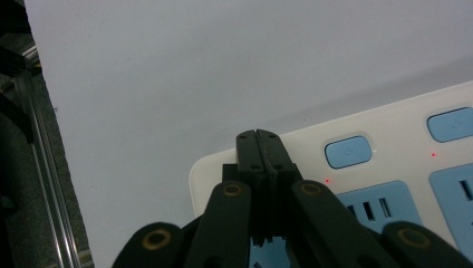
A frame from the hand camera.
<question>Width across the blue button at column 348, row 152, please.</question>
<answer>1.1 centimetres</answer>
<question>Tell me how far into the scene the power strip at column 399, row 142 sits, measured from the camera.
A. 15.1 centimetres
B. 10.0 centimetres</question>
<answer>B</answer>
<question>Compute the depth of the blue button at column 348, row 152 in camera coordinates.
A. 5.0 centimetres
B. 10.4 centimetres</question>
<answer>B</answer>
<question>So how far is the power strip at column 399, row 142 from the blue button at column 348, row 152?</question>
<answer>2.1 centimetres</answer>
